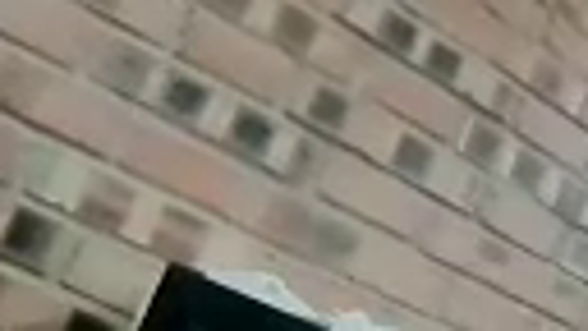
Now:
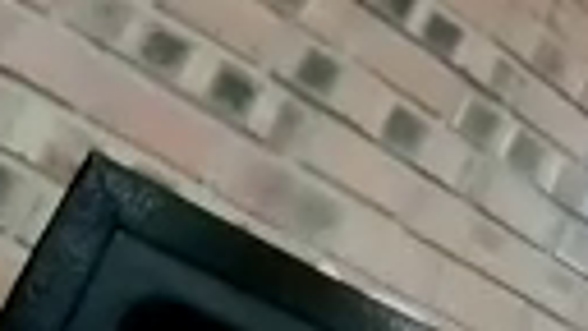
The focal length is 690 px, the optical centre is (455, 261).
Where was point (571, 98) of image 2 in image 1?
[569, 114]
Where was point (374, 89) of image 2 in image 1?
[382, 120]
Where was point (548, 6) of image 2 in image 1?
[543, 27]
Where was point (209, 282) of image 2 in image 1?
out of view
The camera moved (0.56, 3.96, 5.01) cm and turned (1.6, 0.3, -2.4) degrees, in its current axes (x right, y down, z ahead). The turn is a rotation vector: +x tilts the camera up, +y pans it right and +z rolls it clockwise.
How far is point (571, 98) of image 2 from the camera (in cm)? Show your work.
In image 1: (569, 114)
Lens distortion: small
With the camera's turn undone = (569, 114) rotated by (-1.6, -0.3, 2.4) degrees = (570, 139)
Shift in y = 139 - 98 = 41 px
Pixels from centre = 139 - 261 = -122 px
Depth = (focal length × move down - pixels from centre × move ahead) / shift = (690 × 3.96 - (-122) × 5.01) / 41 = (2732.4 - (-611.22)) / 41 = 3343.62 / 41 = 81.6 cm
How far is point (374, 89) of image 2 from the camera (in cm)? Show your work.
In image 1: (382, 120)
Lens distortion: small
With the camera's turn undone = (382, 120) rotated by (-1.6, -0.3, 2.4) degrees = (384, 137)
Shift in y = 137 - 89 = 48 px
Pixels from centre = 137 - 261 = -124 px
Depth = (focal length × move down - pixels from centre × move ahead) / shift = (690 × 3.96 - (-124) × 5.01) / 48 = (2732.4 - (-621.24)) / 48 = 3353.64 / 48 = 69.9 cm
